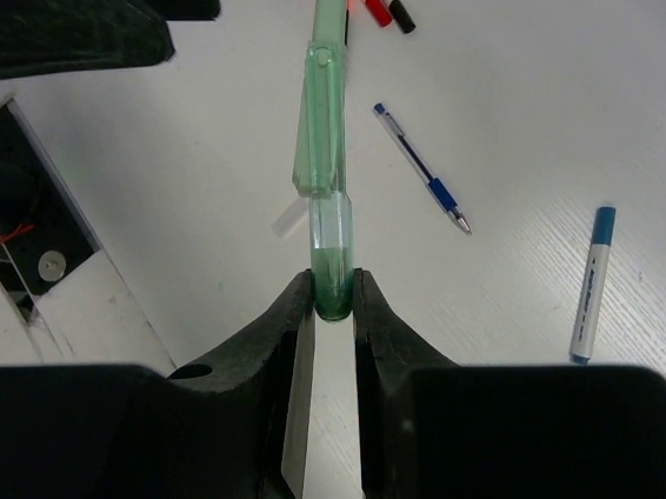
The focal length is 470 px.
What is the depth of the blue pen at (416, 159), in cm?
40.2
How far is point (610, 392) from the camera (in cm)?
3.3
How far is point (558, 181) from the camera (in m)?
0.372
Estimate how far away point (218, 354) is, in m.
0.083
